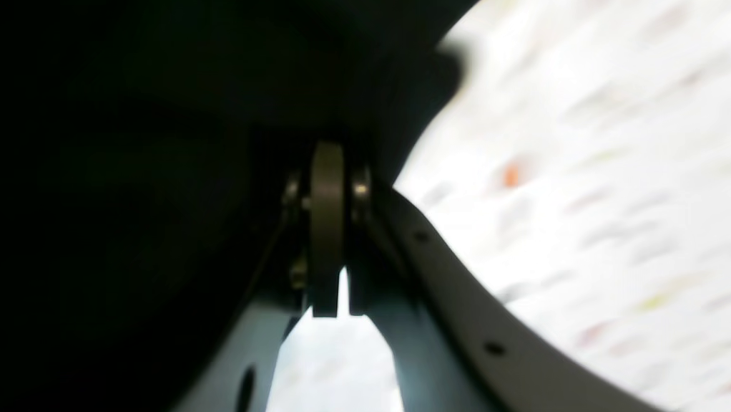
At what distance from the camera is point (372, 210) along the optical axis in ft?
0.30

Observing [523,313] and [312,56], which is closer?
[312,56]

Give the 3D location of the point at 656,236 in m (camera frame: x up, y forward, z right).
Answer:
(-0.012, 0.162, 0.113)

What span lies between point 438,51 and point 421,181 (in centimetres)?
4.1

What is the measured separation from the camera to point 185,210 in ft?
0.40

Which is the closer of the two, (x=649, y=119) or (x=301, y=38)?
(x=301, y=38)

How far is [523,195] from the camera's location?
0.475 ft

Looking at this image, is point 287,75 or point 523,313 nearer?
point 287,75

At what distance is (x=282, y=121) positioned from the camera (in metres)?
0.12

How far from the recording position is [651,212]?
0.517 feet

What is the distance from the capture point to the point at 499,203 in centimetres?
14.4

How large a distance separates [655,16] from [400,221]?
116 millimetres

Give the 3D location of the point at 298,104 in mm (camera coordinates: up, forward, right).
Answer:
(31, 117, -20)

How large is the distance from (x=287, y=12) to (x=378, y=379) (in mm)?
134

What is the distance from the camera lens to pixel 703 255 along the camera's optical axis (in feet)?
0.56

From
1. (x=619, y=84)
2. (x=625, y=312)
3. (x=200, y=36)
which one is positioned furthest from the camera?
(x=625, y=312)

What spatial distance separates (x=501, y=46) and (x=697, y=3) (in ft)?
0.22

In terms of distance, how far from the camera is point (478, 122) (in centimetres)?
13.3

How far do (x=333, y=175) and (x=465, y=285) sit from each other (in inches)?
1.66

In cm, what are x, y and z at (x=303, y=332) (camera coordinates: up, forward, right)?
(-4.7, 14.4, -2.3)

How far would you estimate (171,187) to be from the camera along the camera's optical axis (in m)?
0.12

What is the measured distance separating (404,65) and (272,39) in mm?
39

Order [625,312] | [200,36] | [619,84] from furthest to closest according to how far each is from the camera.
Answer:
1. [625,312]
2. [619,84]
3. [200,36]
